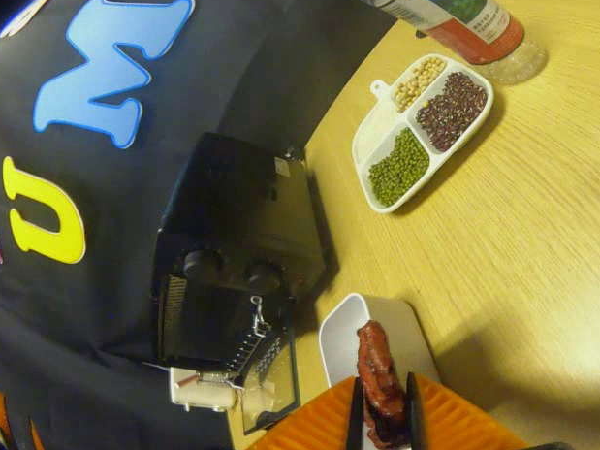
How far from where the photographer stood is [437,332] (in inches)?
7.24

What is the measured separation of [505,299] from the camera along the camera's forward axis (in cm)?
14.6

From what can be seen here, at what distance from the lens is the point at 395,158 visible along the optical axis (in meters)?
0.269

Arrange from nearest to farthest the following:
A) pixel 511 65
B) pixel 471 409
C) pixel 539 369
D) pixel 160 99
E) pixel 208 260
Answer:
1. pixel 471 409
2. pixel 539 369
3. pixel 511 65
4. pixel 208 260
5. pixel 160 99

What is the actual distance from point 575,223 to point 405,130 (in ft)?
0.591

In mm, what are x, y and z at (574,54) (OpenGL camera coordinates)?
(178, 149, -122)

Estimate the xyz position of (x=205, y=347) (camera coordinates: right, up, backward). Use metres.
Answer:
(-0.167, -0.219, -0.461)

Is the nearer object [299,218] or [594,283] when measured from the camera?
[594,283]

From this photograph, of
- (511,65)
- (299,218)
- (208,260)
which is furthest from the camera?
(299,218)

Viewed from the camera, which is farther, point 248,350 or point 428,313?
point 248,350

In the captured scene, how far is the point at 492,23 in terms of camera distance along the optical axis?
0.130 m

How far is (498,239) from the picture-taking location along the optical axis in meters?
0.162

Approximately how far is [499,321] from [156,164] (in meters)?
0.643

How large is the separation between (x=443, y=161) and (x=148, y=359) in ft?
3.410

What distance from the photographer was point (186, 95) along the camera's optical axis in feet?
1.661

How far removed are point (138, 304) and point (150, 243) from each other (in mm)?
233

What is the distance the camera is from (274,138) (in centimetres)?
57.3

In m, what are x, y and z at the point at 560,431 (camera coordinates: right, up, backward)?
(0.122, -0.118, -0.079)

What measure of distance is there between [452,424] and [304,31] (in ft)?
1.911

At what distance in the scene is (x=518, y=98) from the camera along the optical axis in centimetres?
16.8

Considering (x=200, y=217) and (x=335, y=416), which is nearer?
(x=335, y=416)

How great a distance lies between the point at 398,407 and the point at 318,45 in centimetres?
56.3

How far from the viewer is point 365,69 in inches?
17.49
